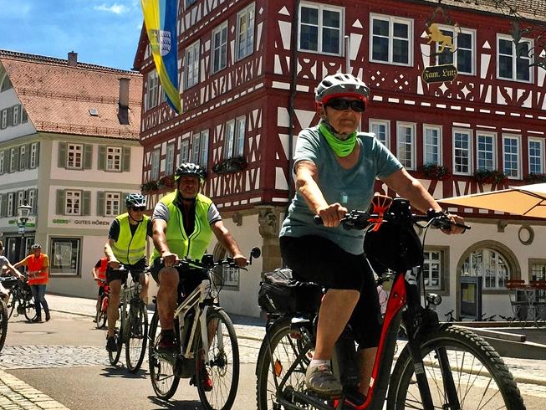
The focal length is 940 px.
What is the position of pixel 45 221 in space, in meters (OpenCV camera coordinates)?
(-11.47, 0.84, 47.98)

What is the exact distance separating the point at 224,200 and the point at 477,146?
8.07 metres

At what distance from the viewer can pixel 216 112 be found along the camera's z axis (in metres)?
29.8

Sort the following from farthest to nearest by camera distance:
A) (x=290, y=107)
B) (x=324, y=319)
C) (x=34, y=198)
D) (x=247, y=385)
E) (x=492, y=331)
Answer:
1. (x=34, y=198)
2. (x=290, y=107)
3. (x=492, y=331)
4. (x=247, y=385)
5. (x=324, y=319)

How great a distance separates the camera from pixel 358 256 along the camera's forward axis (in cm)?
439

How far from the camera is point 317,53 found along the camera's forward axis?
27.2 m

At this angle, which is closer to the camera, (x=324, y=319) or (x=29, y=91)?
(x=324, y=319)

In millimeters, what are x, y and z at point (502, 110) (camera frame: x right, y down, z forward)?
(7235, -2974, 29358)

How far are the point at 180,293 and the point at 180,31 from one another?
27.2 m

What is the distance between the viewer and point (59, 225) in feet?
158

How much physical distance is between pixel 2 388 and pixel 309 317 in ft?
15.1

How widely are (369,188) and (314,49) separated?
22975mm

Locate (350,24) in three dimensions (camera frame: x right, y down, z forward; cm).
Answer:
(230, -532, 2775)

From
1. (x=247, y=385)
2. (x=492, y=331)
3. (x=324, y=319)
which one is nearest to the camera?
(x=324, y=319)

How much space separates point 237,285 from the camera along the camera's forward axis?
29.2m

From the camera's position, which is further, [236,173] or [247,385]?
[236,173]

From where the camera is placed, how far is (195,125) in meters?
31.8

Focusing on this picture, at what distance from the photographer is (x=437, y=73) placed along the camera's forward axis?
22.1 m

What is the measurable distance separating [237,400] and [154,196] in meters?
28.2

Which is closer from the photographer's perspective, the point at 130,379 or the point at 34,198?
the point at 130,379

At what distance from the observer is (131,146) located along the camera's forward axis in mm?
50219

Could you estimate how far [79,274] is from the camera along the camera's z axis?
48047 mm

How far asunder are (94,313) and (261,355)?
2115cm
